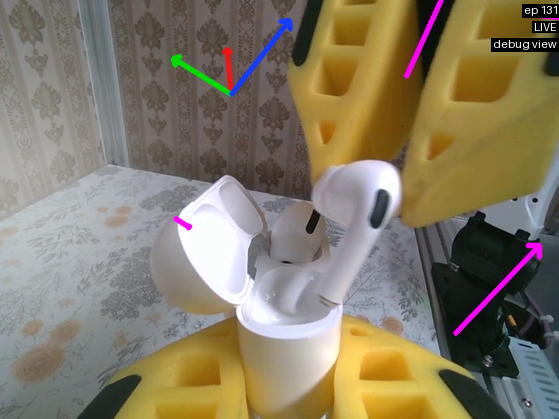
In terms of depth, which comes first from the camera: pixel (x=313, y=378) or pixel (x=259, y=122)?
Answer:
Pixel (x=313, y=378), by the look of it.
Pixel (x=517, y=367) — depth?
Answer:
The camera is 15.7 inches from pixel (x=517, y=367).
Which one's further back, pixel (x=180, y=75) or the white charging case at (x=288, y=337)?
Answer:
Pixel (x=180, y=75), by depth.
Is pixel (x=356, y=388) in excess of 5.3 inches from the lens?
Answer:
no
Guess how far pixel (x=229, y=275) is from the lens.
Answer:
Approximately 2.6 inches.
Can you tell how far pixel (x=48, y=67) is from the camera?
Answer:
It's about 25.4 inches away.
